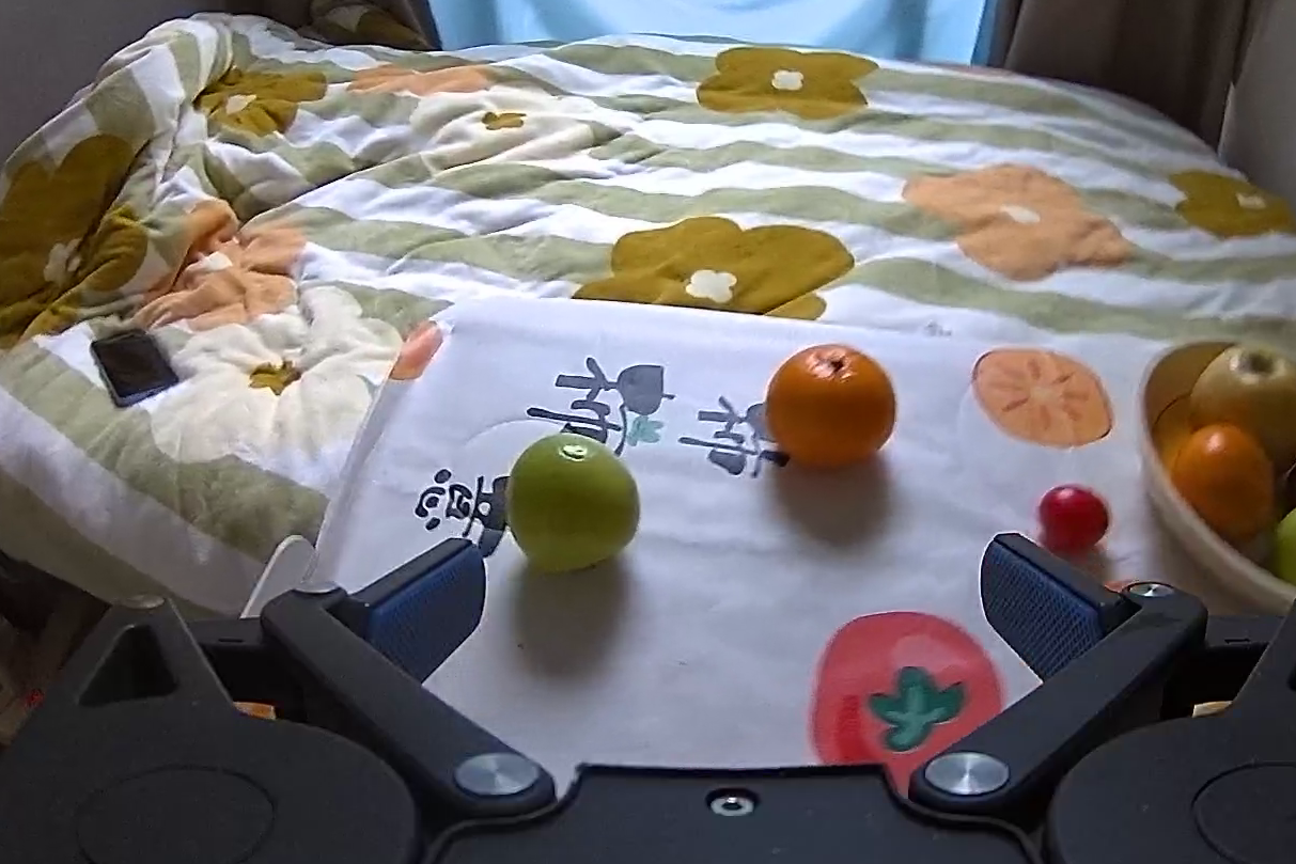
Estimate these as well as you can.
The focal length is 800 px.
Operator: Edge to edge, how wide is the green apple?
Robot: Approx. 5.3 cm
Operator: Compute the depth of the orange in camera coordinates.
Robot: Approx. 35.3 cm
